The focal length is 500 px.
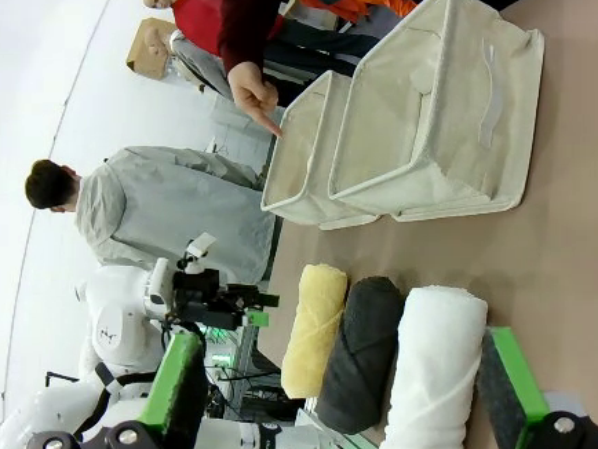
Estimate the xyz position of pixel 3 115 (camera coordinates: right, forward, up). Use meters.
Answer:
(-2.986, 4.345, 1.059)

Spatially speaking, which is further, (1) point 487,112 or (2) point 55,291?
(2) point 55,291

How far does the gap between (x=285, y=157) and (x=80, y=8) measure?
4593 mm

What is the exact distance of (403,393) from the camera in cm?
46.9

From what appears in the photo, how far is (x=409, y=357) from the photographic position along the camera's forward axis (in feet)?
1.55

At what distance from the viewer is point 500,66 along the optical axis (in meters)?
0.49

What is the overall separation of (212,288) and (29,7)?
4937 mm

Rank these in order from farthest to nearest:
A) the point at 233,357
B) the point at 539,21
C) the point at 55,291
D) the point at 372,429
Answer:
the point at 55,291
the point at 233,357
the point at 372,429
the point at 539,21

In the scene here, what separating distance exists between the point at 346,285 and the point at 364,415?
262 millimetres

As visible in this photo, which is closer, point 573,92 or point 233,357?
point 573,92

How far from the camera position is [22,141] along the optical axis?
4444 mm

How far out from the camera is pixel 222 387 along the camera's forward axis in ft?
7.09

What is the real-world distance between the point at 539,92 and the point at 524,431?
48.6 centimetres

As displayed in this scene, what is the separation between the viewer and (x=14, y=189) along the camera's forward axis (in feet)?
14.64

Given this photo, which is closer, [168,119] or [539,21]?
[539,21]

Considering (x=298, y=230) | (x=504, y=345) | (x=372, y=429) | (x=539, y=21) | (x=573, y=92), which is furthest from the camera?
(x=298, y=230)

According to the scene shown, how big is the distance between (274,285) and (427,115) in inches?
33.99

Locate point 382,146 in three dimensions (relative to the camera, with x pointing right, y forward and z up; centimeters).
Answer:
(12.3, 73.1, 11.6)

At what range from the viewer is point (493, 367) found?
12.2 cm

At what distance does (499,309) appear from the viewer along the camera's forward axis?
1.566ft

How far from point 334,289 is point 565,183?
0.45 m

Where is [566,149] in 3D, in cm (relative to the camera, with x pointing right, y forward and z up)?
(25.9, 43.5, 7.3)

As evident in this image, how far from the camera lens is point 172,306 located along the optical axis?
801 millimetres
